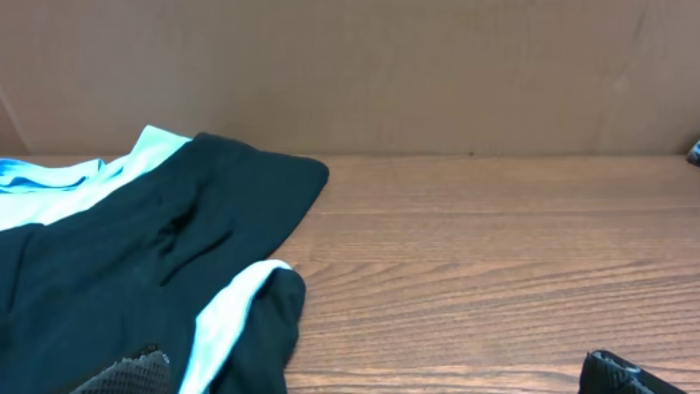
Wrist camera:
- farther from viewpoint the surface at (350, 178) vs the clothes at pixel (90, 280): The surface at (350, 178)
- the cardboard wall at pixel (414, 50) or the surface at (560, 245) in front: The surface at (560, 245)
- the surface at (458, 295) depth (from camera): 361 mm
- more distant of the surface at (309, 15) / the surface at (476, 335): The surface at (309, 15)
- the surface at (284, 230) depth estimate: 447 mm
